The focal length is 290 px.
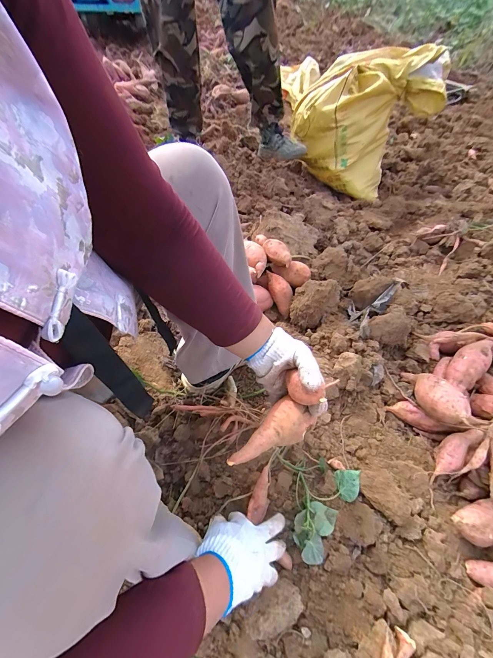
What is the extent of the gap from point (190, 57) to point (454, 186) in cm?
116.2

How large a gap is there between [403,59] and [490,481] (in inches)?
53.33

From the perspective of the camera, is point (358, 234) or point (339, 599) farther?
point (358, 234)

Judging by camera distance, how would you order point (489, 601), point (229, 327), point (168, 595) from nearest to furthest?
point (168, 595) < point (229, 327) < point (489, 601)

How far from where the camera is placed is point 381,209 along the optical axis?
112.8cm

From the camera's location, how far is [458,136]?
58.97 inches

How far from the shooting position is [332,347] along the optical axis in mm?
664

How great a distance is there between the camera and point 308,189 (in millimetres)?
1337

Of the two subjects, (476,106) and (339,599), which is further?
(476,106)

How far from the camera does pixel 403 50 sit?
41.54 inches

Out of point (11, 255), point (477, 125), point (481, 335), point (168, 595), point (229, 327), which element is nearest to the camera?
point (11, 255)

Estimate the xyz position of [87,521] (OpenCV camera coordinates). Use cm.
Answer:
(-9.6, 11.7, 17.8)

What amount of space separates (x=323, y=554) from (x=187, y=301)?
45.2cm

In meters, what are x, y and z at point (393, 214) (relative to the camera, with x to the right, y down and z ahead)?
(0.558, -0.432, 1.107)

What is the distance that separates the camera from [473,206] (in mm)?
1076

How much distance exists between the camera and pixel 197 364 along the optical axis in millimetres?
626

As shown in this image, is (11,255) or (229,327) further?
(229,327)

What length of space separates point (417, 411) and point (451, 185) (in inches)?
42.67

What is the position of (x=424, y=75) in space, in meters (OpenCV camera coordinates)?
(0.644, -0.918, 1.059)

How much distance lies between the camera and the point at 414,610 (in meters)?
0.434

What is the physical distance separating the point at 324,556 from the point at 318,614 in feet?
0.234

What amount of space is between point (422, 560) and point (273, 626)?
263 millimetres

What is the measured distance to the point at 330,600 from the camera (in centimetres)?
44.5
